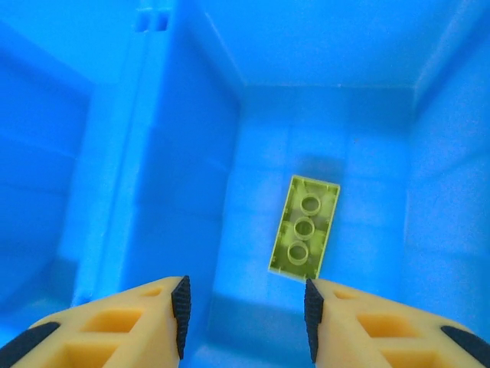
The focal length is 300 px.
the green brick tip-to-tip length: 6.3 cm
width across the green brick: 3.1 cm
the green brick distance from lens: 18.9 cm
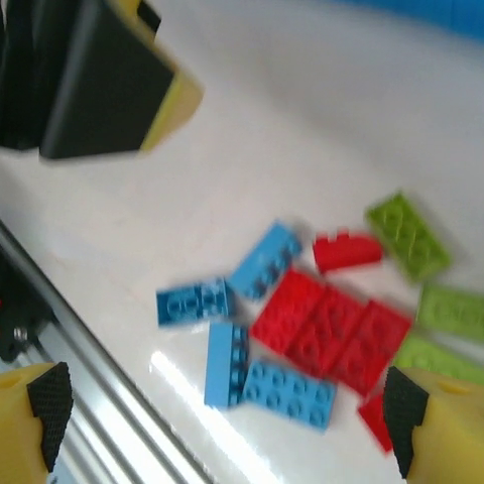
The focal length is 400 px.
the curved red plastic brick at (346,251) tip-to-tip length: 4.5 cm
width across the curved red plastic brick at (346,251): 2.6 cm
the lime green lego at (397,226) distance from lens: 29.0 cm
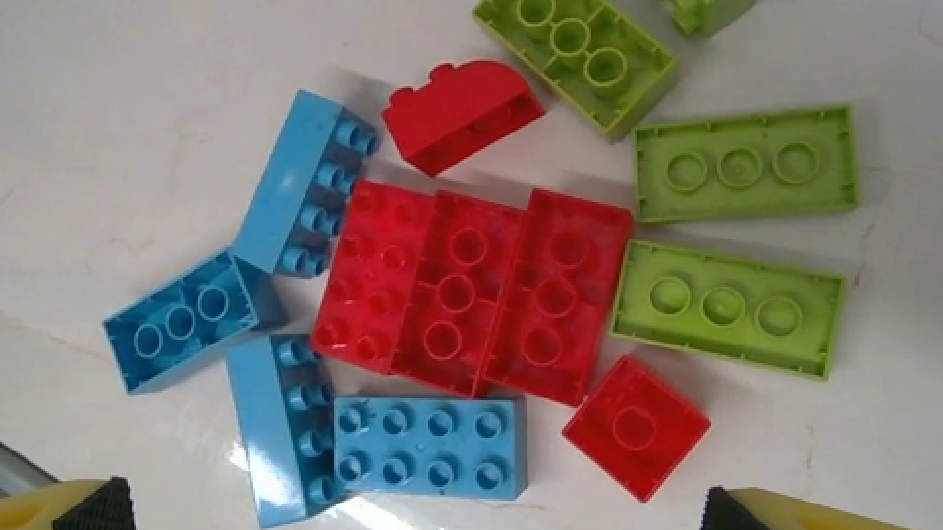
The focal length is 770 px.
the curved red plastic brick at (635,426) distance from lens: 23.2 cm
